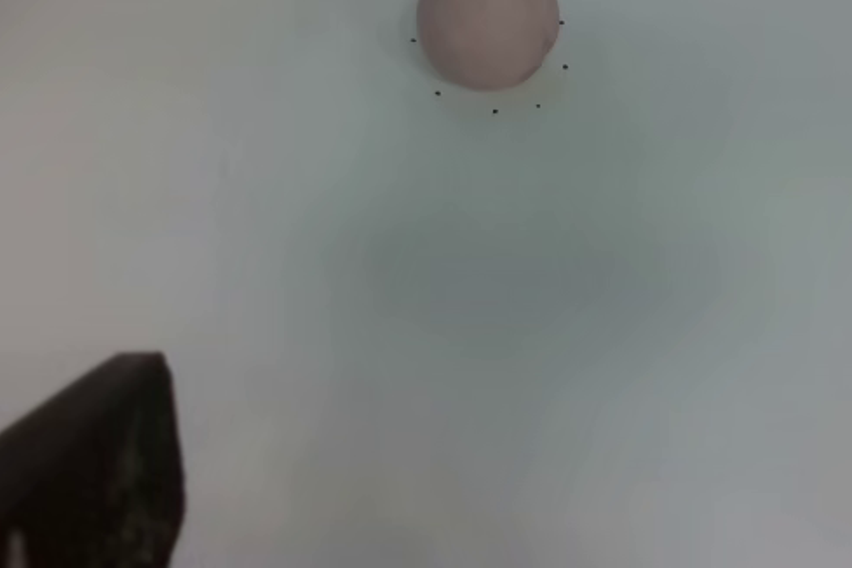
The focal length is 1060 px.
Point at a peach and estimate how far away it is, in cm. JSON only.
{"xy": [486, 21], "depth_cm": 46.1}
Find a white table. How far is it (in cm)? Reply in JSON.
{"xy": [769, 253], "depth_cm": 46.4}
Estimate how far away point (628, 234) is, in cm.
46.5
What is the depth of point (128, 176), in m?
0.466
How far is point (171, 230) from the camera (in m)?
0.449
